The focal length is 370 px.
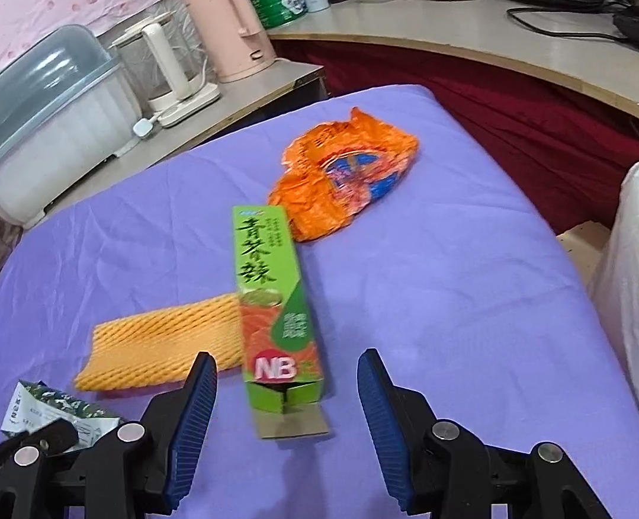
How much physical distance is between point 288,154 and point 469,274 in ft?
0.554

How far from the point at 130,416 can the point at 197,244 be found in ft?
0.524

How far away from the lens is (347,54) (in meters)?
0.650

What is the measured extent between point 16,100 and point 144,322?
0.620 meters

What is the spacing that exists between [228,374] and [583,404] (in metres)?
0.211

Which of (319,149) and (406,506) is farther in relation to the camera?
(319,149)

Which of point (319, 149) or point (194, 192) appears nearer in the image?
point (319, 149)

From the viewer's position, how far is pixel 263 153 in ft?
1.287

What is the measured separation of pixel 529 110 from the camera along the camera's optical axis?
0.414 metres

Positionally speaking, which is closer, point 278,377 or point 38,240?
point 278,377

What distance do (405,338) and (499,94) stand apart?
1.389 feet

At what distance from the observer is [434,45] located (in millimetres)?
426

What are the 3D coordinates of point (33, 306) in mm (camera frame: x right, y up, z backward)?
(-332, -52, -331)

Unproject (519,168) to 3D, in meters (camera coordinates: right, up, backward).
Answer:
(0.336, 0.152, -0.537)

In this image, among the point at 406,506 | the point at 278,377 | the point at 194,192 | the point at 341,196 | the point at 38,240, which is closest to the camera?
the point at 406,506

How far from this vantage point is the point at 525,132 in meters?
0.459

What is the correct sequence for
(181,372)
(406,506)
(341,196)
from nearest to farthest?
(406,506) → (181,372) → (341,196)

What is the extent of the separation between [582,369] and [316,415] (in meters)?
0.152

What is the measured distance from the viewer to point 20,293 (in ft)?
1.187

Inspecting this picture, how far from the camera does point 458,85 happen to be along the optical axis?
503mm

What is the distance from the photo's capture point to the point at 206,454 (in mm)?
183

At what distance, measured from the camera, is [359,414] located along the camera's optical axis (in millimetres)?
182

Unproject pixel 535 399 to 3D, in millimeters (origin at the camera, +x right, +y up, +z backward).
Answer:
(115, -72, -159)
